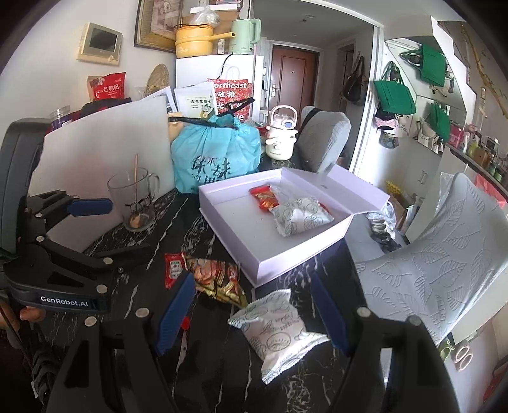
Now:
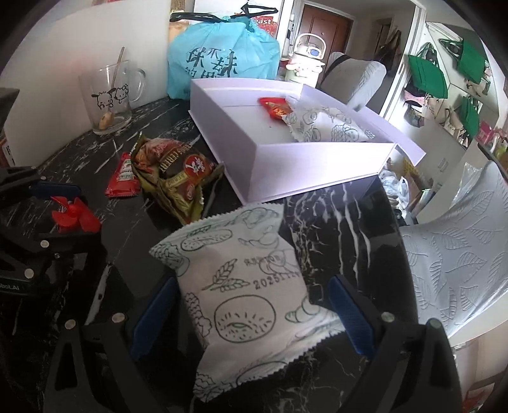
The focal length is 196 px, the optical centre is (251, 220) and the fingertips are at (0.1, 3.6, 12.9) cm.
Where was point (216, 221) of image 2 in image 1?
[257, 302]
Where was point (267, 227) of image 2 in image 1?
[283, 301]
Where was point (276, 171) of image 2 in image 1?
[271, 268]
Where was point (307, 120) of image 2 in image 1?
[286, 217]
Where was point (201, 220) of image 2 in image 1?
[250, 304]
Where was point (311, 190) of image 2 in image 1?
[293, 268]
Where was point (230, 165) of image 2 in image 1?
[243, 263]
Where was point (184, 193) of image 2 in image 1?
[234, 292]
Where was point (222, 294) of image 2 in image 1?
[268, 334]
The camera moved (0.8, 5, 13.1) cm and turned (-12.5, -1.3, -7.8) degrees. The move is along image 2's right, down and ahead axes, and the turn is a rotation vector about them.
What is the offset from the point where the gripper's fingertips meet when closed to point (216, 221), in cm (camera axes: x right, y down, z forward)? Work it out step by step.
In image 1: (257, 302)
Lens distortion: too large to triangulate
Depth ≈ 11.4 cm
Right of the camera = (x − centre x) × depth ÷ focal length = (216 − 251) × 11.4 ÷ 196 = -2.0 cm
Down from the camera = (y − centre y) × depth ÷ focal length = (221 − 220) × 11.4 ÷ 196 = 0.1 cm
From the fingertips = (right, down, depth) − fingertips = (-2.0, 0.1, 11.4) − (0.1, 3.6, 12.9) = (-2.1, -3.5, -1.5) cm
Between the fingers? no
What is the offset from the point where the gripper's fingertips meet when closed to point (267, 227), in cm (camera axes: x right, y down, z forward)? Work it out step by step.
In image 1: (283, 301)
Lens distortion: too large to triangulate
Depth ≈ 11.8 cm
Right of the camera = (x − centre x) × depth ÷ focal length = (267 − 251) × 11.8 ÷ 196 = 1.0 cm
Down from the camera = (y − centre y) × depth ÷ focal length = (227 − 220) × 11.8 ÷ 196 = 0.4 cm
From the fingertips = (right, down, depth) − fingertips = (1.0, 0.4, 11.8) − (0.1, 3.6, 12.9) = (0.9, -3.2, -1.1) cm
Between the fingers? no
